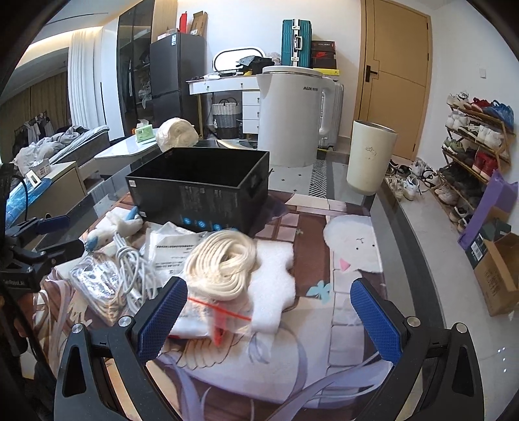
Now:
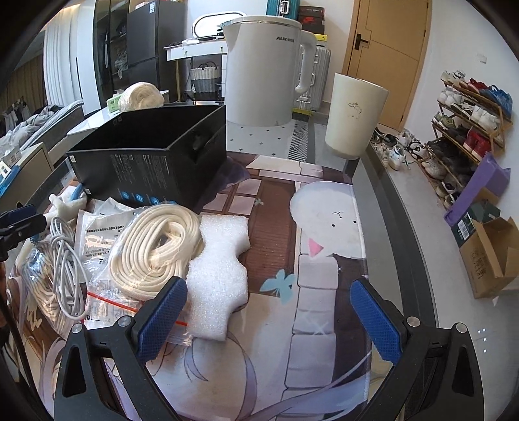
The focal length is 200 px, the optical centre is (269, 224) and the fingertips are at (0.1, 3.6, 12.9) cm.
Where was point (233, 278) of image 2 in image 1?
[285, 286]
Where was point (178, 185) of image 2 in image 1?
[241, 216]
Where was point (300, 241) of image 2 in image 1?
[333, 260]
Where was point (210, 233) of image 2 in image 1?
[265, 253]
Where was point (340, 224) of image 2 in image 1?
[362, 248]
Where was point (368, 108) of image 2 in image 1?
[381, 150]
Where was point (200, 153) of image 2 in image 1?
[256, 191]
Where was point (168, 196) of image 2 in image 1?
[231, 224]
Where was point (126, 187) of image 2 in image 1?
[189, 214]
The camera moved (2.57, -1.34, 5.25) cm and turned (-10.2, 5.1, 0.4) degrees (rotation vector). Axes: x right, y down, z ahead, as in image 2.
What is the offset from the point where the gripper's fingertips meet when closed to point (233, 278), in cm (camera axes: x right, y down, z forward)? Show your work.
In image 1: (285, 286)
Lens distortion: too large to triangulate
Estimated depth ≈ 11.8 cm
Right of the camera = (x − centre x) × depth / focal length = (233 − 269) × 11.8 / 200 = -2.1 cm
Down from the camera = (y − centre y) × depth / focal length = (278 − 224) × 11.8 / 200 = 3.2 cm
From the fingertips = (right, down, depth) − fingertips = (-2.1, 3.2, 11.8) − (0.1, 3.6, 12.9) = (-2.2, -0.4, -1.1) cm
Between the fingers? maybe
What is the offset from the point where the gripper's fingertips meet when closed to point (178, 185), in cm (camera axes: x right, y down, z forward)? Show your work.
In image 1: (241, 216)
Lens distortion: too large to triangulate
Estimated depth ≈ 14.3 cm
Right of the camera ≈ -7.1 cm
Down from the camera ≈ -3.1 cm
From the fingertips = (right, down, depth) − fingertips = (-7.1, -3.1, 14.3) − (0.1, 3.6, 12.9) = (-7.2, -6.7, 1.4) cm
Between the fingers? no
